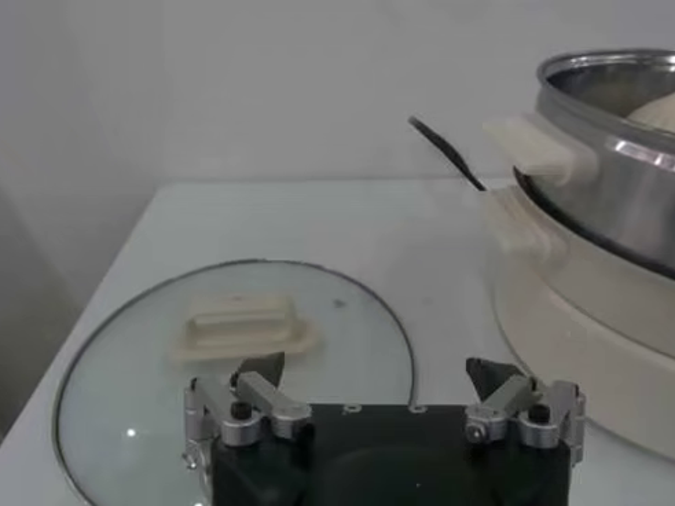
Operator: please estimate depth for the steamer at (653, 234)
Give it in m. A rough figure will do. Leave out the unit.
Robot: 0.26
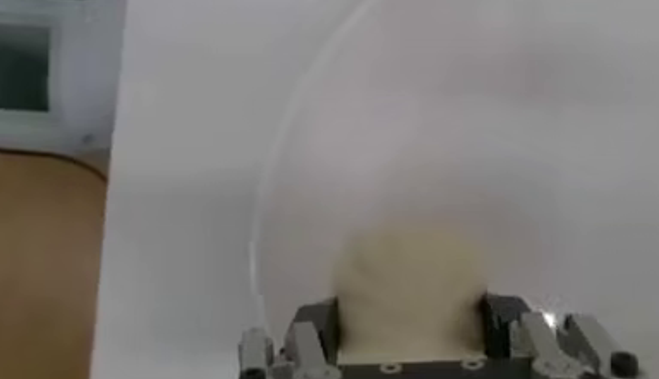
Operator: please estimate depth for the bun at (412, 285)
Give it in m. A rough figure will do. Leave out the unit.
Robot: 0.23
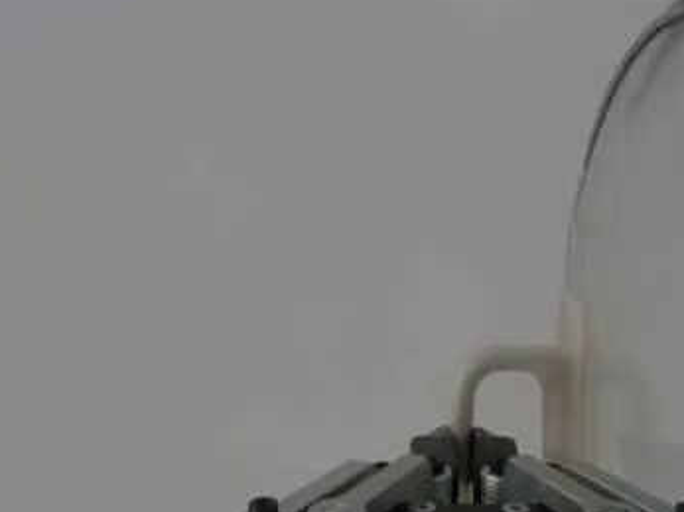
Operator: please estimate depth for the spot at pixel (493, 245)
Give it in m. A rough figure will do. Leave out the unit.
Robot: 0.53
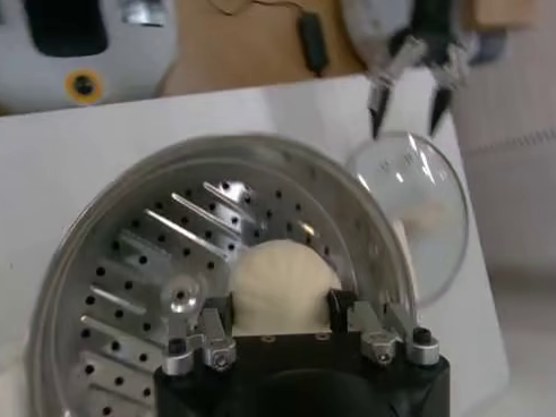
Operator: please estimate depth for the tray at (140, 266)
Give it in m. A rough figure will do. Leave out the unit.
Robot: 0.31
